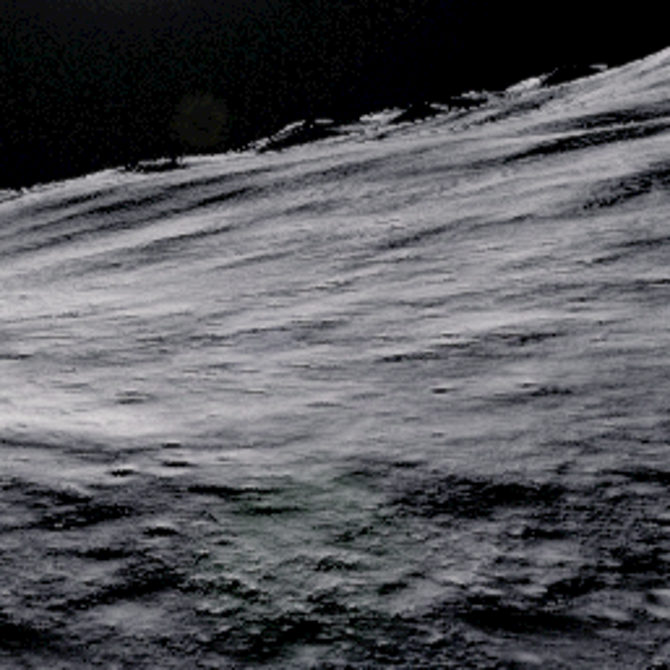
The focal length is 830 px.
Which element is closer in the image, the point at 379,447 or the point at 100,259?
the point at 379,447

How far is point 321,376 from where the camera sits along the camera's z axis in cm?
1902

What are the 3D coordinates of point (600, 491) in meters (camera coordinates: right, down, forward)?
(3.62, 2.09, 12.79)

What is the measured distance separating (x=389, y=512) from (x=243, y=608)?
9.94 feet

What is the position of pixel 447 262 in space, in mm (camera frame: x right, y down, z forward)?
(3842, -2751, 30603)

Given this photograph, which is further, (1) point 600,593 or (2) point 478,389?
(2) point 478,389

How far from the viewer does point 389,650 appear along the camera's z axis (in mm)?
9653

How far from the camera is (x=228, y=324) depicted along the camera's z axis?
25.2 metres

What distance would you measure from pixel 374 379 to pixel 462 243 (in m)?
16.5

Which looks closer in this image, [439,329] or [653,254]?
[439,329]

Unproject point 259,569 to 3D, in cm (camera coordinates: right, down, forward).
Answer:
(-105, 295, 1125)

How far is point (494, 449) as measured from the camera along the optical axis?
47.2 ft

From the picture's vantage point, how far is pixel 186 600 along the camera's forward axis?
10.6 meters

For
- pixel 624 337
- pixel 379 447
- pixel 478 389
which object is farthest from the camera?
pixel 624 337

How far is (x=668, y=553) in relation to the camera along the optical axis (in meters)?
11.2

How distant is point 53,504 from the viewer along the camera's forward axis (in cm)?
1311

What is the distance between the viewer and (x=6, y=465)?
48.2ft

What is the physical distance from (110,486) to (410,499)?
4.78 meters

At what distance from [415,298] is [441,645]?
16.6 metres

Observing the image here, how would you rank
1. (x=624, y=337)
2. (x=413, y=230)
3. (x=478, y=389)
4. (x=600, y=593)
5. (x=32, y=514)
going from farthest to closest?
(x=413, y=230)
(x=624, y=337)
(x=478, y=389)
(x=32, y=514)
(x=600, y=593)

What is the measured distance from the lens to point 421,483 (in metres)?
13.5

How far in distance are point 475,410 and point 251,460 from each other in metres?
4.30

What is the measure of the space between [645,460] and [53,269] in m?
43.5
